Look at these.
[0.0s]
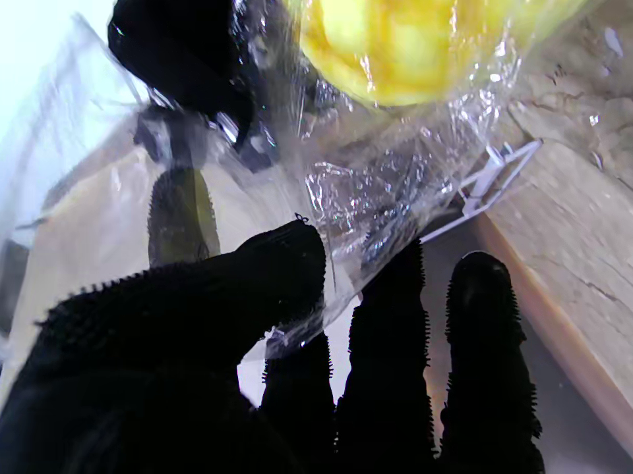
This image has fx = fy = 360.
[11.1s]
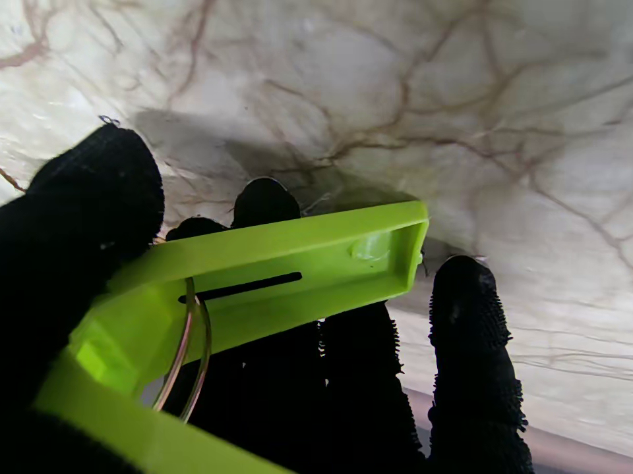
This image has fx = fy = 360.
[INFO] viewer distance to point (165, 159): 4 inches.
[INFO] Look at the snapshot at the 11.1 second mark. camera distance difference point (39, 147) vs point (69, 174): 2 inches.
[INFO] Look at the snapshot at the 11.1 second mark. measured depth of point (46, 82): 3 inches.
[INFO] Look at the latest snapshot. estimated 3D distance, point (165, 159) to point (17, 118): 2 inches.
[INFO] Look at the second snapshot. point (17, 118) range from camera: 4 inches.
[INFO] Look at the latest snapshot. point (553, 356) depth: 6 inches.
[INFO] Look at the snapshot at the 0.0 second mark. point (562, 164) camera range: 10 inches.
